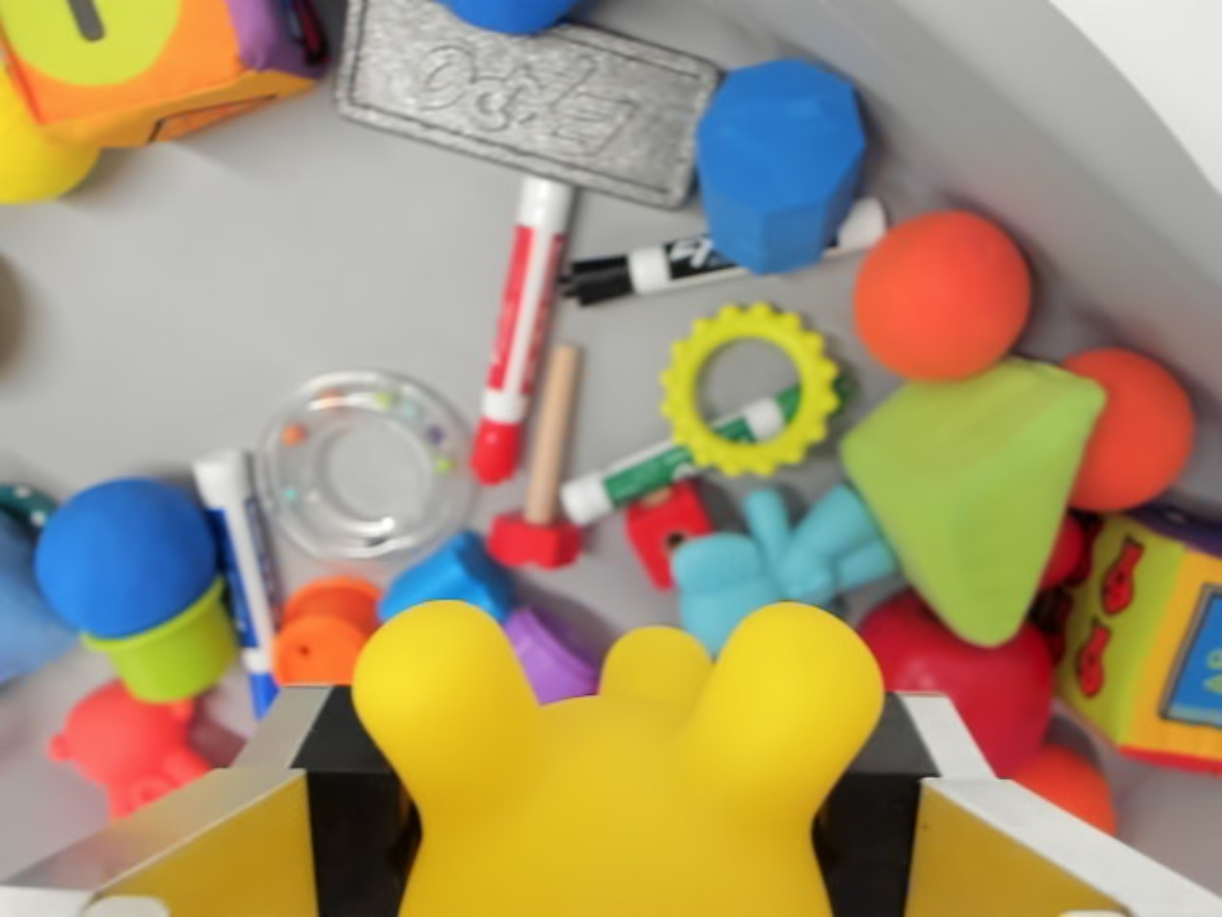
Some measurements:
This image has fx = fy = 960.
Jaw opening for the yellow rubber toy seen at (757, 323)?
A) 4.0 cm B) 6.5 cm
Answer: B
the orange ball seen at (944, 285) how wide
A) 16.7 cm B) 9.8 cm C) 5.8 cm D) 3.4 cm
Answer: C
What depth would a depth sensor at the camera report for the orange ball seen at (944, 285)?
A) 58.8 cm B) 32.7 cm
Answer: B
